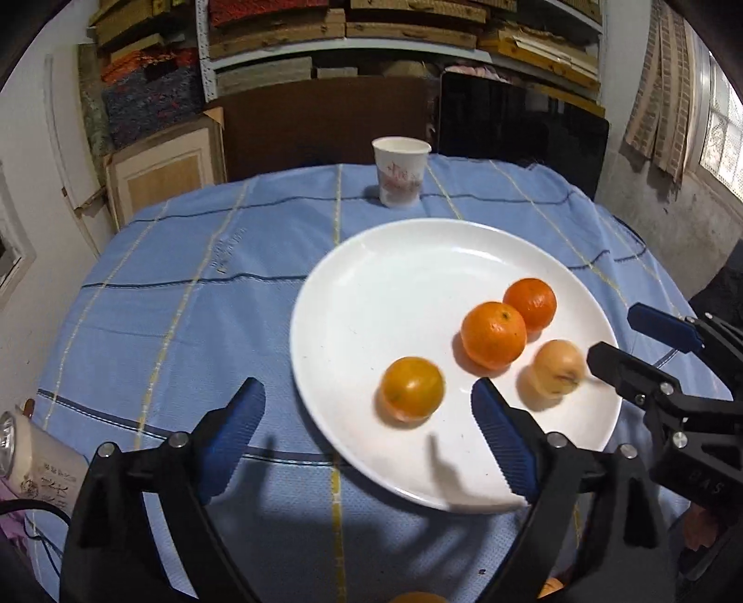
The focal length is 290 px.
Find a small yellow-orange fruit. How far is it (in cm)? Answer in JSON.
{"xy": [413, 388], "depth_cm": 14.4}
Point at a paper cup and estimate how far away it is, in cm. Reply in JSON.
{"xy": [401, 171], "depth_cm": 31.4}
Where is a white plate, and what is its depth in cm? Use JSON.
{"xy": [371, 288], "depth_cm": 23.6}
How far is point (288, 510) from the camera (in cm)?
13.1
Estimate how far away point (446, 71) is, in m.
0.78
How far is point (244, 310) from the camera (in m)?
0.23
